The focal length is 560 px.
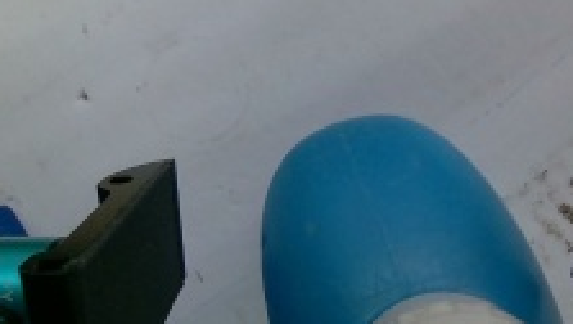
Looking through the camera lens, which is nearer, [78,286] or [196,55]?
[78,286]

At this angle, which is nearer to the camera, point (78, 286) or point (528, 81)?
point (78, 286)

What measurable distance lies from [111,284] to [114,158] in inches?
7.84

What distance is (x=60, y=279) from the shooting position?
0.233ft

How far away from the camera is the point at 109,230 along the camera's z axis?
0.080 m

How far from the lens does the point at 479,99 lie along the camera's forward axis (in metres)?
0.256

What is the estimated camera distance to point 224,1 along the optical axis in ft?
0.885

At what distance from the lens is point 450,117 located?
0.257m

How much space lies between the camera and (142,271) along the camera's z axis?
91mm

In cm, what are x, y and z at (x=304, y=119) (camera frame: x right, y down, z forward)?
(0.9, -2.0, 26.3)

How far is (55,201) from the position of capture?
0.272 metres

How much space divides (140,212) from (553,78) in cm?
22.5

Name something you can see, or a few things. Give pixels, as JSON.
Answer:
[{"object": "blue bottle", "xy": [391, 222]}]

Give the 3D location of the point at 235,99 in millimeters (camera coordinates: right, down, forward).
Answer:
(-23, -29, 267)

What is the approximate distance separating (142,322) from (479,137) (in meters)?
0.204

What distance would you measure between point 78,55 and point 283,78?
0.099 m

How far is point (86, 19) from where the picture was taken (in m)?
0.276

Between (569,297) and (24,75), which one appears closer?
(569,297)
